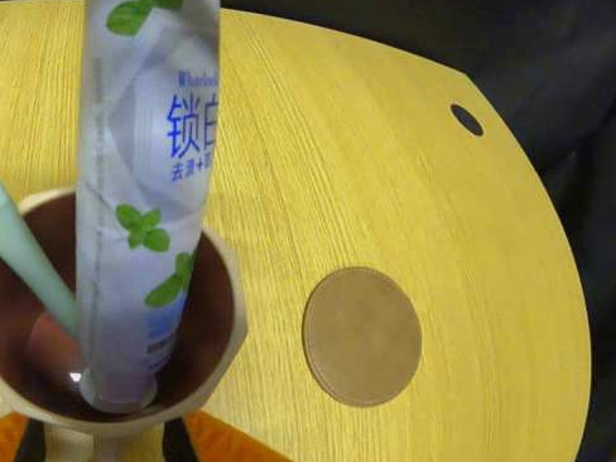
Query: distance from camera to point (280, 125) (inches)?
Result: 12.8 in
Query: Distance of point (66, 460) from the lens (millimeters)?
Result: 138 mm
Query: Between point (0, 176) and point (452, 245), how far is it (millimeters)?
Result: 361 mm
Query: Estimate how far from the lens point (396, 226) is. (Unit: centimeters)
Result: 32.5 cm
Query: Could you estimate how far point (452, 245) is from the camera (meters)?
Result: 0.352 m
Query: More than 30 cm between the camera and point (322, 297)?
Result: no
